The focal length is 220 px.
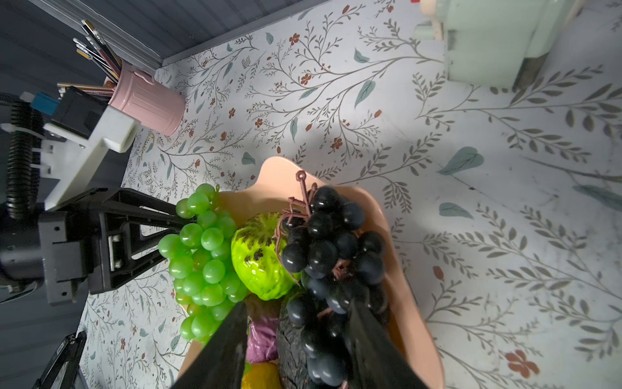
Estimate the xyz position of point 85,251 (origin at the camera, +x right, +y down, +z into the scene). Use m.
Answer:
(-0.165, 0.043, 0.166)

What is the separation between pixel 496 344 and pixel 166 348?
415mm

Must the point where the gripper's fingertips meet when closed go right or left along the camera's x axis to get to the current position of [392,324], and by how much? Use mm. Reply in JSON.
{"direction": "right", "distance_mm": 56}

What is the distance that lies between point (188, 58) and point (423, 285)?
603 mm

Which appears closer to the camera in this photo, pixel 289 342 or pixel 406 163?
pixel 289 342

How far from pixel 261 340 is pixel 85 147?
0.659 feet

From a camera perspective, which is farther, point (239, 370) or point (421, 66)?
point (421, 66)

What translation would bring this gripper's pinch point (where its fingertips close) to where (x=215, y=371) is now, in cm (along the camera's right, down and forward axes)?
(-2.5, -0.3, -3.4)

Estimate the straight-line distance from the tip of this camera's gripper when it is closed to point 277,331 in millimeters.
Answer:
97

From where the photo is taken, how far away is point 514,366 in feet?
0.47

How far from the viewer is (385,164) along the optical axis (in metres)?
0.21

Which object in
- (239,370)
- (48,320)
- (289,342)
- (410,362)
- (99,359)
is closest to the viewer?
(239,370)

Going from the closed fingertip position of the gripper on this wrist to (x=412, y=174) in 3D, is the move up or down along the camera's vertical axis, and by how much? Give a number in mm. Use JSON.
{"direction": "up", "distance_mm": 64}

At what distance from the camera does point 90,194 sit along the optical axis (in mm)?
197

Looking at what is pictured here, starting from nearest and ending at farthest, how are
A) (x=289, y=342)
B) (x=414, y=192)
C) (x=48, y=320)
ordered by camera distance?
1. (x=289, y=342)
2. (x=414, y=192)
3. (x=48, y=320)

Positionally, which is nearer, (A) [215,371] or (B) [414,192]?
(A) [215,371]

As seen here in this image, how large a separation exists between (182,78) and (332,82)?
1.325ft

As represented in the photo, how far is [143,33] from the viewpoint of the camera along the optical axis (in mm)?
541

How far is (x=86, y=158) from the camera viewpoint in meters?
0.17

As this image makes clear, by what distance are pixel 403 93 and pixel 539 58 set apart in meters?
0.10

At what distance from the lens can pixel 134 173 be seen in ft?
1.77

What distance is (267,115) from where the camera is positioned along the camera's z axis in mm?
320

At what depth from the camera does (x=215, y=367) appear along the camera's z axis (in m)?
0.06

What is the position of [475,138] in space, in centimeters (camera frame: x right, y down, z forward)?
(14.3, -4.0, 17.8)

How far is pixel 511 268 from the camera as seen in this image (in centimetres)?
15.3

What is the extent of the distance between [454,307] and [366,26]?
0.28m

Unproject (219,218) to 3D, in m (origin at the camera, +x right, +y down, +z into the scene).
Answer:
(-0.081, 0.026, 0.218)
